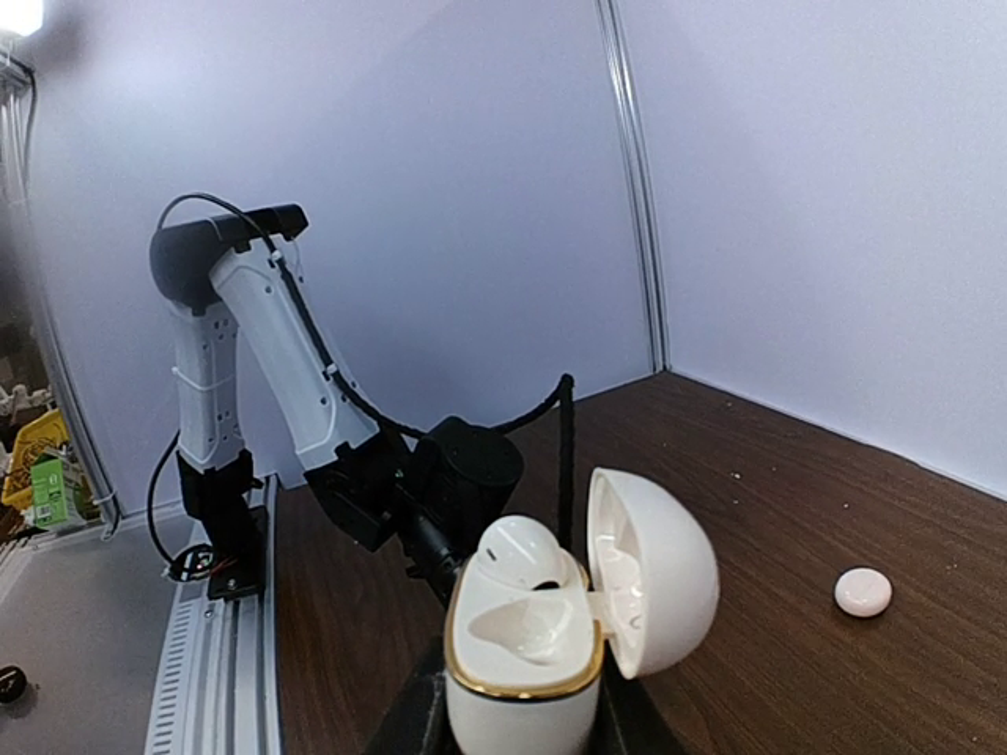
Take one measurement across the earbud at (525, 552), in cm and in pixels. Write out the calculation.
Real size ≈ 1.5 cm
Opposite edges: (477, 552), (564, 552)
Apparent size = 564 − 477 = 87 px
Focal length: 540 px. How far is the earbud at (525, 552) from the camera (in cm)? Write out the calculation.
Depth = focal length × real size / apparent size = 540 × 1.5 / 87 = 9.3 cm
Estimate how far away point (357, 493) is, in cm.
37.0
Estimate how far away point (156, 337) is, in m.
0.663
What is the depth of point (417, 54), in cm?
72.1
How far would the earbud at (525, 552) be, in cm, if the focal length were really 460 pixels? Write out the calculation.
Depth = focal length × real size / apparent size = 460 × 1.5 / 87 = 7.9 cm
